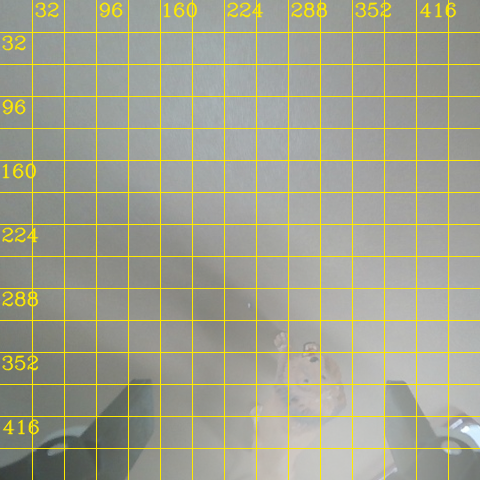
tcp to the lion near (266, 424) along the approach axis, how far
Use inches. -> 1.8 in
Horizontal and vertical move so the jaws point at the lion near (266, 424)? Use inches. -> 0.2 in to the left and 1.7 in down
